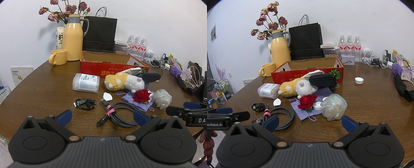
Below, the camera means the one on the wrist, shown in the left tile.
Side to side, the width of the plush toy at <123, 82> is about 2.3 inches.
Physically, the plush toy at <123, 82> is about 5.1 inches in length.
The depth at the pouch at <139, 102> is 11.2 inches.
The camera's distance to the cardboard box at <110, 66> comes out to 15.4 inches.
